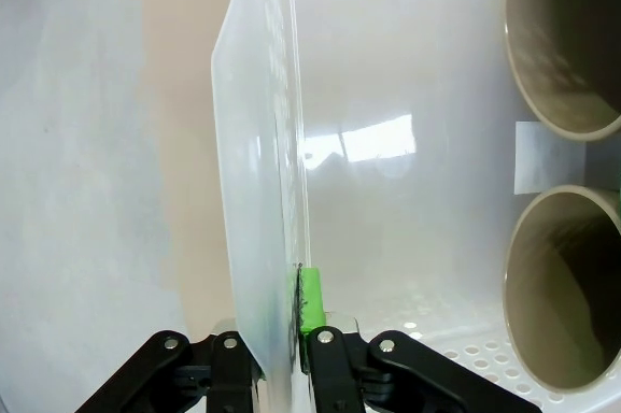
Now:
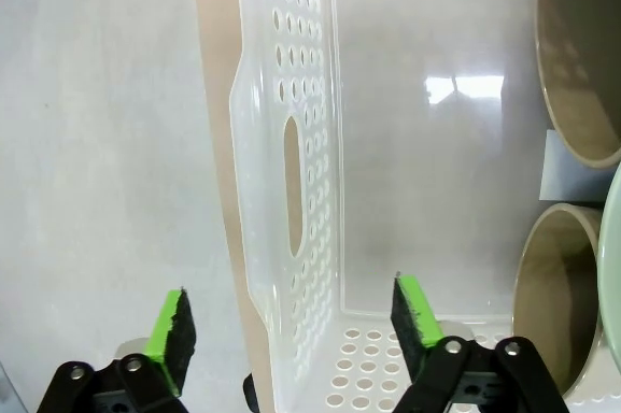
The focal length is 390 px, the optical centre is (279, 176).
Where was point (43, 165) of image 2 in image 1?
[40, 186]
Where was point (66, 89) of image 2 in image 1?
[64, 115]
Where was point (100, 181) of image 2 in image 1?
[94, 203]
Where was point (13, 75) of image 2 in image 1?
[15, 99]
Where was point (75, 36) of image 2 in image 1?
[74, 64]
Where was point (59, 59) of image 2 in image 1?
[59, 86]
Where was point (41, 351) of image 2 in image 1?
[32, 369]
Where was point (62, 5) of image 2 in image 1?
[63, 35]
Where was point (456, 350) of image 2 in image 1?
on the gripper
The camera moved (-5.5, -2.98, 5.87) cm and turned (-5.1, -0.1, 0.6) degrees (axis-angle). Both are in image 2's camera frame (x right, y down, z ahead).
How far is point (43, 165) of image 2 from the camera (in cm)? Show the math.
Match in image 1: (40, 186)
Lens distortion: too large to triangulate
Depth ≈ 146.3 cm
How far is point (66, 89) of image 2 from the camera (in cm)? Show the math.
Match in image 1: (64, 115)
Lens distortion: too large to triangulate
Depth ≈ 131.7 cm
